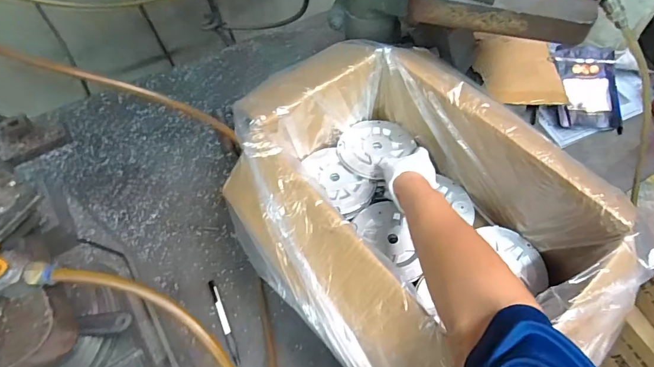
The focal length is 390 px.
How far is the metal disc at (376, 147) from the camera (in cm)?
69.3
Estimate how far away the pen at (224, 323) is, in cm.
62.4
